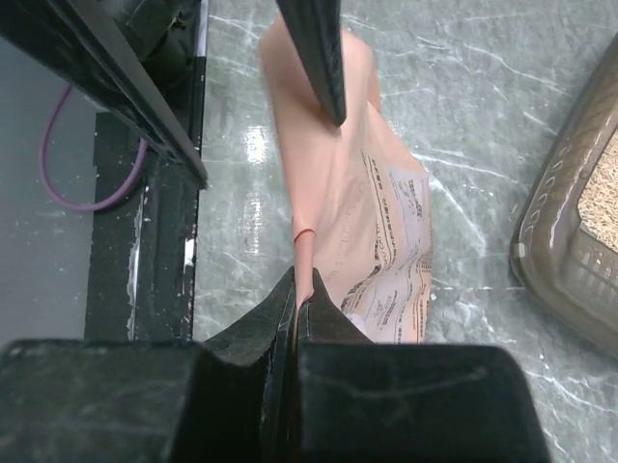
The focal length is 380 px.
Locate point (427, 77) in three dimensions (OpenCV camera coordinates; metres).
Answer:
(0.128, -0.175, 0.434)

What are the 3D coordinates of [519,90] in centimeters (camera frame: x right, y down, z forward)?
(23.1, -15.8, 42.6)

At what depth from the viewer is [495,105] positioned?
0.425m

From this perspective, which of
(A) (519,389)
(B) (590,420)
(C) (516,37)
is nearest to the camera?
(A) (519,389)

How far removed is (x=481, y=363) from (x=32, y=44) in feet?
0.372

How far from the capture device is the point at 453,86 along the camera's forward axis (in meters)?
0.431

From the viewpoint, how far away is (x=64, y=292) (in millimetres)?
415

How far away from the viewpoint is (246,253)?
41.5 cm

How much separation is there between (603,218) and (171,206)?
1.518 ft

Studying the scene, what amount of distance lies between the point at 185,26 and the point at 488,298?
46.4 cm

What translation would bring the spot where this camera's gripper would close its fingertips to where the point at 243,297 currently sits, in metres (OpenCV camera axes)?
(-0.072, 0.054, 0.258)

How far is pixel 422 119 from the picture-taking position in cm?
42.7

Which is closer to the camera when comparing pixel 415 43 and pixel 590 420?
pixel 590 420

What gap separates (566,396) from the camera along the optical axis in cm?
37.4

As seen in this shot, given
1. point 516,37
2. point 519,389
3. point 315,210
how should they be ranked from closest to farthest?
point 519,389, point 315,210, point 516,37

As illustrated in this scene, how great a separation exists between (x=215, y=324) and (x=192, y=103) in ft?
0.838

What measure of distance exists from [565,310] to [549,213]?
0.084 meters

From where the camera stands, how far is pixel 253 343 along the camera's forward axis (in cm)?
7.6

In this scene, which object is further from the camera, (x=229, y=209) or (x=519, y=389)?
(x=229, y=209)

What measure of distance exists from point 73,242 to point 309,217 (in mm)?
401

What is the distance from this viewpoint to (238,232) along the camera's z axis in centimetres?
41.9

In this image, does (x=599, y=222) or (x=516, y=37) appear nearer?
(x=599, y=222)

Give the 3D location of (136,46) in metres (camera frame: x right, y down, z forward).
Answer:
(-0.162, -0.165, 0.339)

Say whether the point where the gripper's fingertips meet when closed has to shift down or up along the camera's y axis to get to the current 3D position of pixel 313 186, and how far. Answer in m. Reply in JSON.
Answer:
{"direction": "up", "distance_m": 0.034}

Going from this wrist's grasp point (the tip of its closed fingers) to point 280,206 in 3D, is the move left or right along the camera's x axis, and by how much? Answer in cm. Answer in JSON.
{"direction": "left", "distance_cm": 3.4}

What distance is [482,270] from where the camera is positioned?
1.306ft

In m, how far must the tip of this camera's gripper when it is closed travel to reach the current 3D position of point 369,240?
0.044
